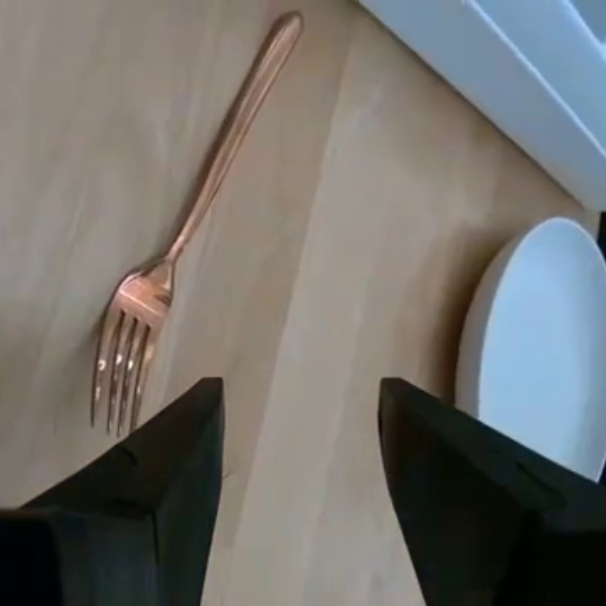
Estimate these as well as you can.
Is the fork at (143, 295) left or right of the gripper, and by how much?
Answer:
left 4.7 centimetres
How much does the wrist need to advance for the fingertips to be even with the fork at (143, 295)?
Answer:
~7.8 centimetres
